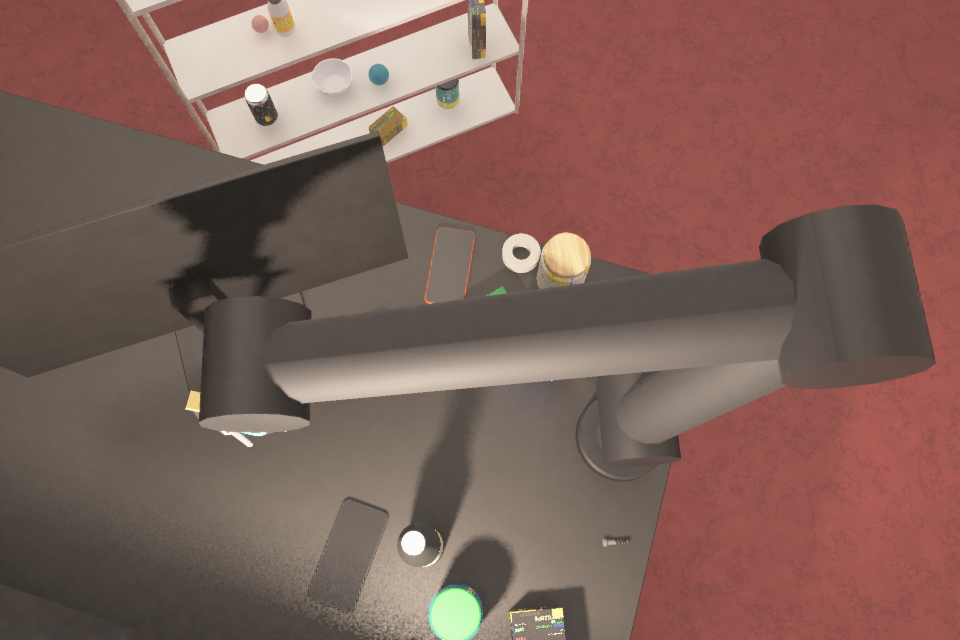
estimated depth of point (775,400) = 7 feet.
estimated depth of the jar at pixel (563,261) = 4 feet.
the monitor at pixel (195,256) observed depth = 3 feet.
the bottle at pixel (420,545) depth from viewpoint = 3 feet.
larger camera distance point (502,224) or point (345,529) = Point (502,224).
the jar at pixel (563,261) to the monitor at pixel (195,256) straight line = 2 feet.
